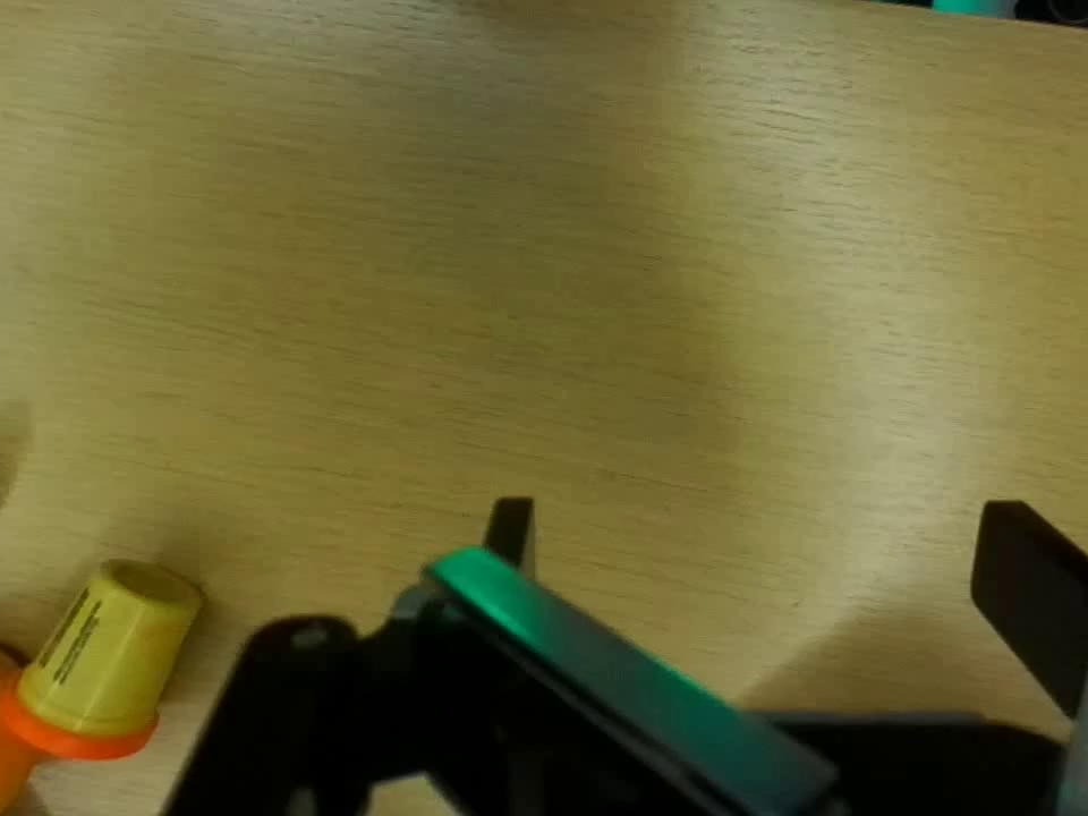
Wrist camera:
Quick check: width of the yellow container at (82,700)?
roughly 4.1 centimeters
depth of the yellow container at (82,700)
roughly 27.8 centimeters
